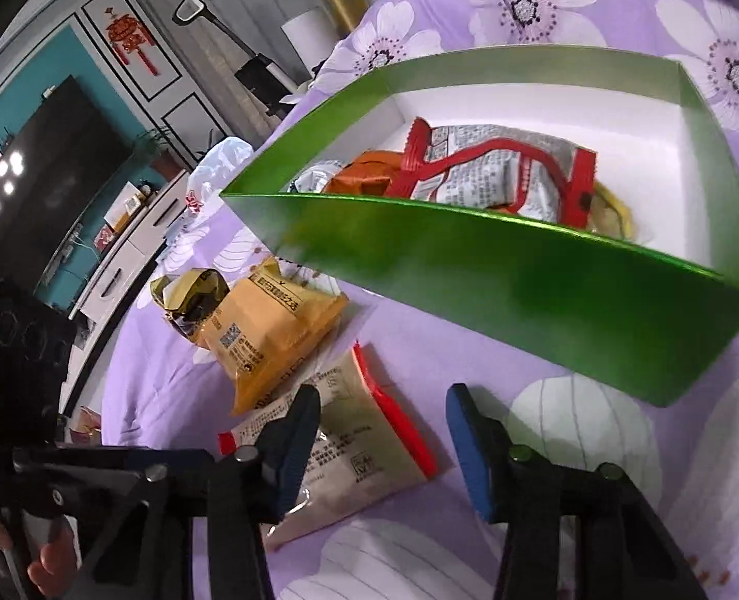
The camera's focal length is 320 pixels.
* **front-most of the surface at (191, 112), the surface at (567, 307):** The surface at (567, 307)
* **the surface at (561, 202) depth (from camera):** 8.8 centimeters
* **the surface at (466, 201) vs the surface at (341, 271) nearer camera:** The surface at (466, 201)
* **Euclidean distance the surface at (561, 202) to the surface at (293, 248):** 15.3 centimeters
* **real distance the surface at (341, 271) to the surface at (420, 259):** 7.4 centimeters
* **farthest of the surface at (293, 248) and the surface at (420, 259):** The surface at (293, 248)
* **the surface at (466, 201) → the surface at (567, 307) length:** 4.6 centimeters
